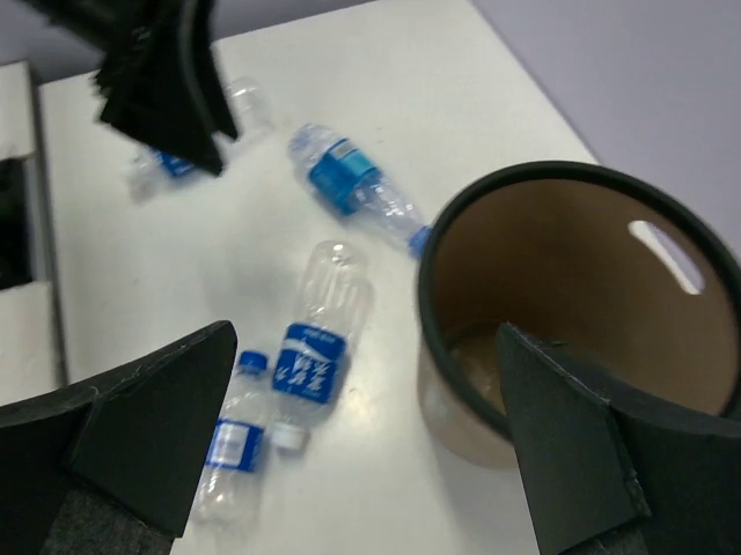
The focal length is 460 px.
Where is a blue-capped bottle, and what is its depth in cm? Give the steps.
Location: (227, 496)
Endpoints: (220, 526), (267, 362)
Apparent size = sqrt((267 - 220)^2 + (526 - 362)^2) = 171 px
Real size ≈ 15.7 cm
Depth = focal length * real size / apparent size = 460 * 15.7 / 171 = 42.2 cm
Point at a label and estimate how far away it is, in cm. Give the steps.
Location: (309, 359)
Endpoints: (299, 396), (319, 329)
Apparent size = sqrt((319 - 299)^2 + (396 - 329)^2) = 70 px
Real size ≈ 6.5 cm
Depth = focal length * real size / apparent size = 460 * 6.5 / 70 = 42.7 cm
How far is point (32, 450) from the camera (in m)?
0.064
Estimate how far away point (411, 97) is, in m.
0.669
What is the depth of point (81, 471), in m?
0.075
